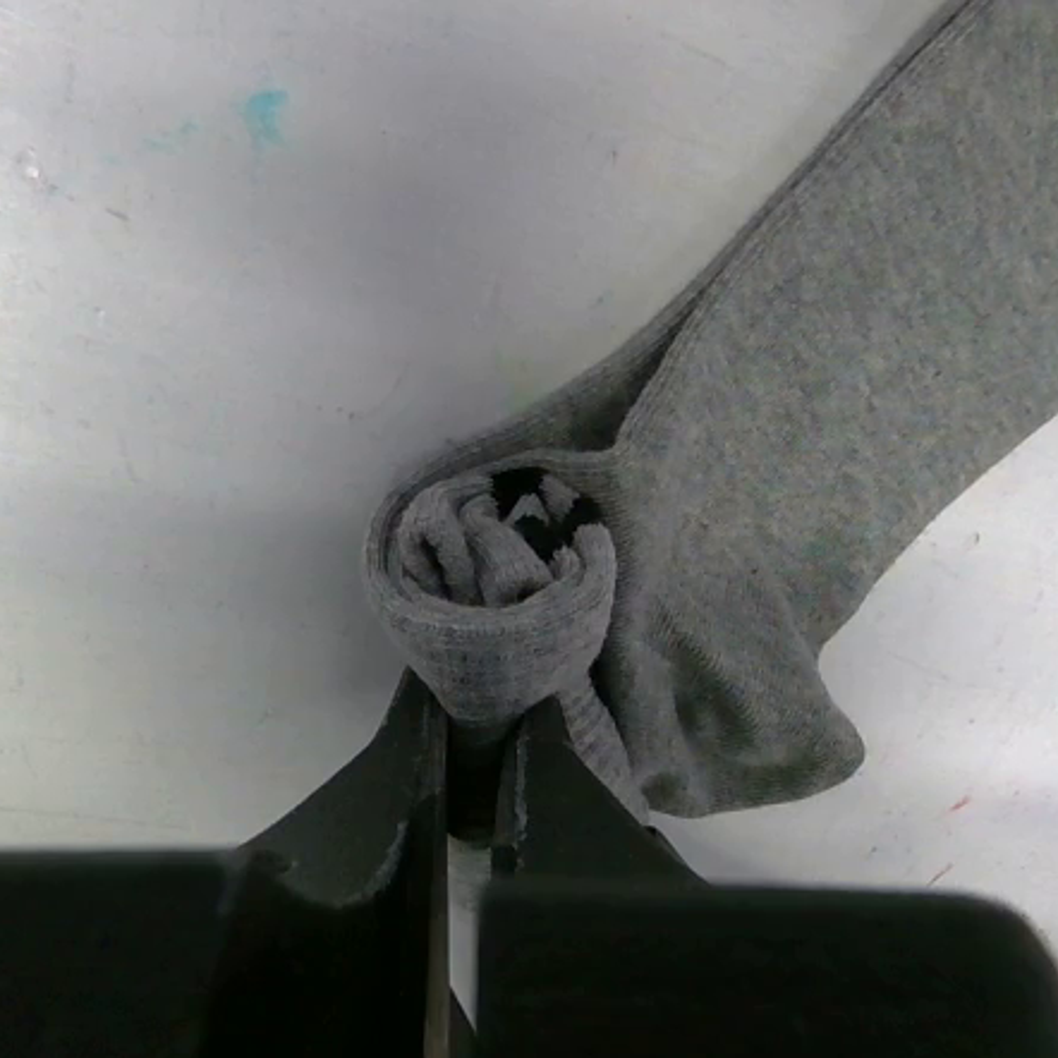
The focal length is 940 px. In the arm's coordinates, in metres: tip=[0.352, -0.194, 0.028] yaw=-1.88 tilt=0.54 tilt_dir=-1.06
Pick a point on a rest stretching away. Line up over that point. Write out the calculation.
Rest stretching away: at (917, 336)
Where the gripper would land: (456, 633)
Gap right in the image: about 0.084 m
Gap up in the image: about 0.047 m
Image right, in the arm's axes = (cos(yaw), sin(yaw)) = (cos(-1.88), sin(-1.88)) = (-0.304, -0.953)
Image up, in the arm's axes = (-sin(yaw), cos(yaw)) = (0.953, -0.304)
Move = gap right * image right + gap up * image up = 0.084 * (-0.304, -0.953) + 0.047 * (0.953, -0.304) = (0.019, -0.094) m
Goal = tip + move = (0.352, -0.194) + (0.019, -0.094) = (0.371, -0.288) m
Length of the move = sqrt(0.019^2 + (-0.094)^2) = 0.096 m
Lined up before moving (within 0.02 m)? 0.096 >= 0.02, so no
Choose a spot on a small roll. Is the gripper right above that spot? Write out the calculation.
Small roll: at (494, 575)
Where the gripper would land: (456, 633)
Gap right in the image: about 0.000 m
Gap up in the image: about 0.022 m
Image right, in the arm's axes = (cos(yaw), sin(yaw)) = (cos(-1.88), sin(-1.88)) = (-0.304, -0.953)
Image up, in the arm's axes = (-sin(yaw), cos(yaw)) = (0.953, -0.304)
Move = gap right * image right + gap up * image up = 0.000 * (-0.304, -0.953) + 0.022 * (0.953, -0.304) = (0.021, -0.007) m
Goal = tip + move = (0.352, -0.194) + (0.021, -0.007) = (0.373, -0.201) m
Length of the move = sqrt(0.021^2 + (-0.007)^2) = 0.022 m
Lined up (within 0.02 m)? 0.022 >= 0.02, so no
